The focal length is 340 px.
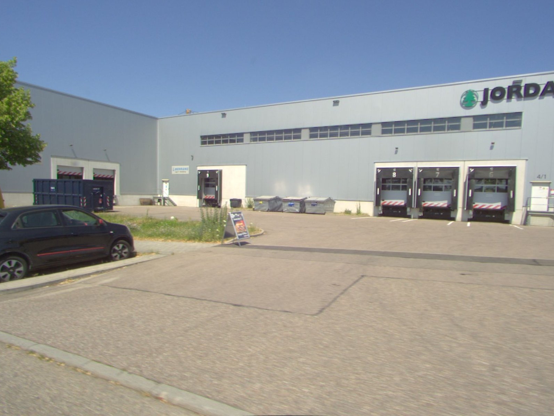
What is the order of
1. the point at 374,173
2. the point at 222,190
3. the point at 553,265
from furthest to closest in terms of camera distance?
1. the point at 222,190
2. the point at 374,173
3. the point at 553,265

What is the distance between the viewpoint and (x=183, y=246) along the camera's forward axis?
1079cm

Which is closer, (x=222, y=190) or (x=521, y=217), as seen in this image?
(x=521, y=217)

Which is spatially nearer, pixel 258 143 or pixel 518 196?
pixel 518 196

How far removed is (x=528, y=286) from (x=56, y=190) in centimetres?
3118

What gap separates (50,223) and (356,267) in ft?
22.8

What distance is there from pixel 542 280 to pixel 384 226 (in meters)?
12.1

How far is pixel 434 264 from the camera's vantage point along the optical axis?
7.10 metres

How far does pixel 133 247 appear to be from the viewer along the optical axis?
9510 mm

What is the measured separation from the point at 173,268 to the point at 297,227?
32.0 ft

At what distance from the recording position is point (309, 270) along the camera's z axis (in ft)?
22.7

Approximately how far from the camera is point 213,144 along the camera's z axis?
41829 mm

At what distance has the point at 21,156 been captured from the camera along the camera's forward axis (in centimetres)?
1310

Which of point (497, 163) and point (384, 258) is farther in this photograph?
point (497, 163)

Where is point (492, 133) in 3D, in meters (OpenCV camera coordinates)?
(17.53, -5.83, 27.45)

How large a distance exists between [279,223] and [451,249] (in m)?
11.1

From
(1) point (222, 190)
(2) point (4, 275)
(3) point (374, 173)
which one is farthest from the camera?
(1) point (222, 190)

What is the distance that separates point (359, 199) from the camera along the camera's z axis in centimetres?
3301

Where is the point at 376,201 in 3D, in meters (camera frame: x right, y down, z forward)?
(9.34, -0.61, 31.53)

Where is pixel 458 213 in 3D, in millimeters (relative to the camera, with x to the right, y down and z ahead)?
(15568, 468, 28745)

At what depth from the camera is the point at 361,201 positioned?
3288 centimetres

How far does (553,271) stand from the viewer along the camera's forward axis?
20.0ft

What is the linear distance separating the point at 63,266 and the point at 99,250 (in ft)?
2.88
